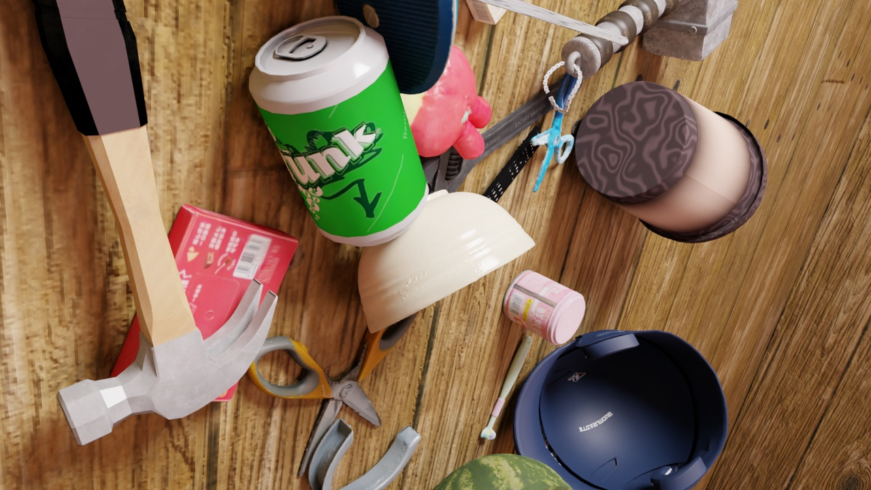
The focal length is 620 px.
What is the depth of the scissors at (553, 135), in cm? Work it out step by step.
Opposite edges: (566, 74), (534, 191)
Real span parallel to the image plane ~ 12.7 cm
Span in pixels = sqrt((566 - 534)**2 + (191 - 74)**2) = 121 px
Depth = focal length * real span / span in pixels = 620 * 12.7 / 121 = 65.1 cm
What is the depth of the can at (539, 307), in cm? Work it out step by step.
Opposite edges: (508, 287), (579, 325)
Real span parallel to the image plane ~ 9.7 cm
Span in pixels = sqrt((579 - 508)**2 + (325 - 287)**2) = 81 px
Depth = focal length * real span / span in pixels = 620 * 9.7 / 81 = 74.2 cm
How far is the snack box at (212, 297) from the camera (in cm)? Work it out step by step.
Opposite edges: (188, 204), (115, 376)
Real span parallel to the image plane ~ 12.9 cm
Span in pixels = sqrt((188 - 115)**2 + (376 - 204)**2) = 187 px
Depth = focal length * real span / span in pixels = 620 * 12.9 / 187 = 42.8 cm
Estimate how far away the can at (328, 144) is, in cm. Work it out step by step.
Opposite edges: (297, 24), (397, 236)
Real span parallel to the image plane ~ 15.7 cm
Span in pixels = sqrt((397 - 297)**2 + (236 - 24)**2) = 234 px
Depth = focal length * real span / span in pixels = 620 * 15.7 / 234 = 41.6 cm
